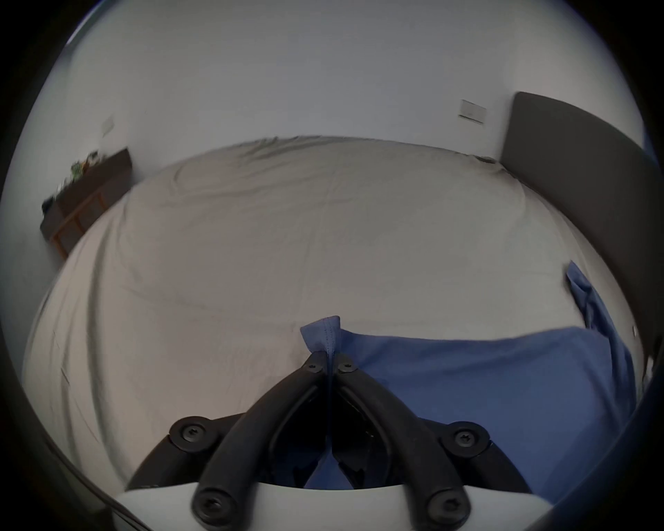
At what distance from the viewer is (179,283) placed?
19.3 cm

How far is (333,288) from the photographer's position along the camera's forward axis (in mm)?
191

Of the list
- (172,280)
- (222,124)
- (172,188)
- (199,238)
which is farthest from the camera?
(222,124)

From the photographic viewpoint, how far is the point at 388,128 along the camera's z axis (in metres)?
0.758

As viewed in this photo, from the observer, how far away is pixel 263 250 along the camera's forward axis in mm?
231

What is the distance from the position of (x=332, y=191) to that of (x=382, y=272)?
8.11 inches

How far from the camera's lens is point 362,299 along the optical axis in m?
0.182

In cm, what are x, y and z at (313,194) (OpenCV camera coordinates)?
(-3.3, -13.0, 33.8)

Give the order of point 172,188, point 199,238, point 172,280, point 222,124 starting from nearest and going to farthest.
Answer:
point 172,280 < point 199,238 < point 172,188 < point 222,124

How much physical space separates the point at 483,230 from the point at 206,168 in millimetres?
811

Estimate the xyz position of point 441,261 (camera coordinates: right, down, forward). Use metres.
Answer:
(0.133, -0.006, 0.217)

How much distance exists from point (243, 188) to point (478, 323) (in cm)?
46.2

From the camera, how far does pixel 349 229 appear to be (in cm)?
25.9

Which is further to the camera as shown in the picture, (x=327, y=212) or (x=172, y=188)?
(x=172, y=188)

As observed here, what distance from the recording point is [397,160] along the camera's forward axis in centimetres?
51.9

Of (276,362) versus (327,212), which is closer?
(276,362)

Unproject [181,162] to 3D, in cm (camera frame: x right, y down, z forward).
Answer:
(-80.2, -55.3, 75.1)

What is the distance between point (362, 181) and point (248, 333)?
1.170ft

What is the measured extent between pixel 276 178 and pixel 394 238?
0.307 m

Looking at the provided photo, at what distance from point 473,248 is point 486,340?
0.145 m

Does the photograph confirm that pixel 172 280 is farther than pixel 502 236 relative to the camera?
No

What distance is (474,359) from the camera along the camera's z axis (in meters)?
0.132

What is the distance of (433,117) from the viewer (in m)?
0.693
